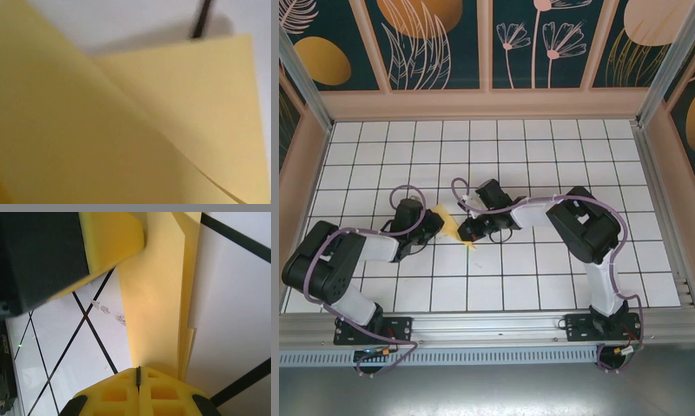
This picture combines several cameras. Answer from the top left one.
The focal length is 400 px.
How much deeper does the spot at pixel (218,104) sit in the image than the paper at pixel (89,190)? Answer: About 22 millimetres
the spot at pixel (84,183) vs the spot at pixel (248,17), which is further away Answer: The spot at pixel (248,17)
Tell me the distance from the viewpoint to the spot at pixel (220,131). Answer: About 103 millimetres
Say how far the paper at pixel (89,190) is from the spot at pixel (201,54). Answer: About 43 millimetres
depth of the spot at pixel (140,22) Answer: About 92 millimetres
I want to know how far the spot at pixel (47,125) is from the camera. Answer: About 78 millimetres
Compute the depth of the spot at pixel (201,54) in camera coordinates. Answer: About 100 millimetres
